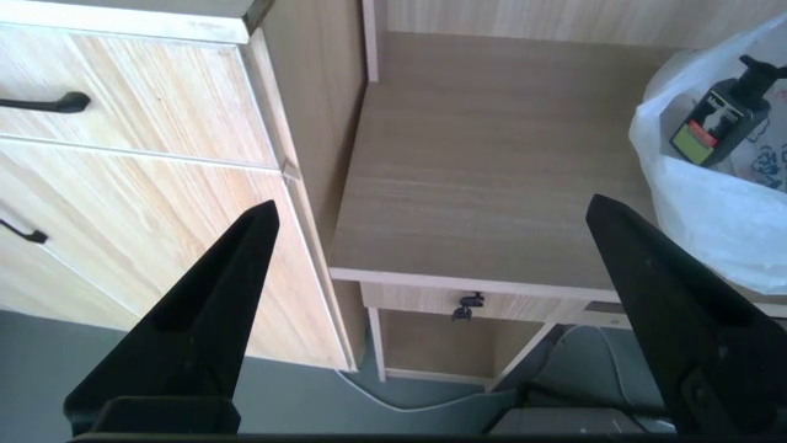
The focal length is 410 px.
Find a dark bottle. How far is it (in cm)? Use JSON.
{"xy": [733, 108], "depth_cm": 47.4}
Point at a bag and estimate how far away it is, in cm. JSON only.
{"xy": [719, 204], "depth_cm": 39.5}
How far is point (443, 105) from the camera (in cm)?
61.2
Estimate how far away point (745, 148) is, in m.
0.547
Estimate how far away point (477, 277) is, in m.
0.451
